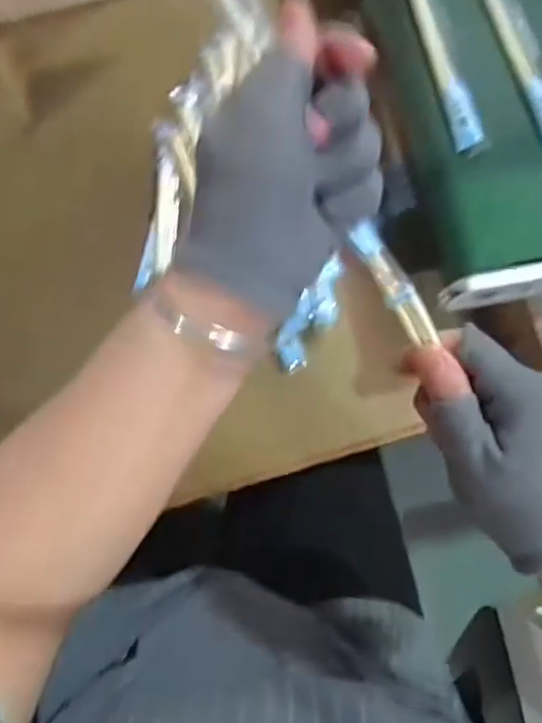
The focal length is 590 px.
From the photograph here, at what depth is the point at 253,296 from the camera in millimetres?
251

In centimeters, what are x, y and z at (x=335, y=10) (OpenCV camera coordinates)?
(6.8, -36.8, 60.9)

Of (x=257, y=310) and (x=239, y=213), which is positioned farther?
(x=257, y=310)

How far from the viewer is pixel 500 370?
283 millimetres

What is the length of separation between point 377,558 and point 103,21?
0.589 meters

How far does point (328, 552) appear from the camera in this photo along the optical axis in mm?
531

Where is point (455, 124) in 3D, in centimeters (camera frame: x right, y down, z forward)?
(13.5, -17.4, 42.2)

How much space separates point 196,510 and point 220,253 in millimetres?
449

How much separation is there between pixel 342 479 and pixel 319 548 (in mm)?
64

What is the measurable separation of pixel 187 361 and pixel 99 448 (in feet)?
0.169

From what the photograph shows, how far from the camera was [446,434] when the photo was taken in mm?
287

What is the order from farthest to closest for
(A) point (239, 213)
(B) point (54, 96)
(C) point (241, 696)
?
(B) point (54, 96), (C) point (241, 696), (A) point (239, 213)

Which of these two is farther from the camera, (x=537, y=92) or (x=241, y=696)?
(x=537, y=92)

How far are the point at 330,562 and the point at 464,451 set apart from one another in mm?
287

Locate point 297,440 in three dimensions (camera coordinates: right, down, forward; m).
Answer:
(0.024, 0.068, 0.515)

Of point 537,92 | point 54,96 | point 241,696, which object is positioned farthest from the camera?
point 54,96

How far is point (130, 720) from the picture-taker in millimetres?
305

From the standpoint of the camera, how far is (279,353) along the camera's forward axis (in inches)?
19.89

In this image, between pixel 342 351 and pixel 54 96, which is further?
pixel 54 96

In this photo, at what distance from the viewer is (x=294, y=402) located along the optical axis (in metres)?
0.514

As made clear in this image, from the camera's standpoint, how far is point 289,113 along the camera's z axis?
22.7 centimetres

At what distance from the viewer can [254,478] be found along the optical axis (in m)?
0.497

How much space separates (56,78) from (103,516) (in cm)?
54.0
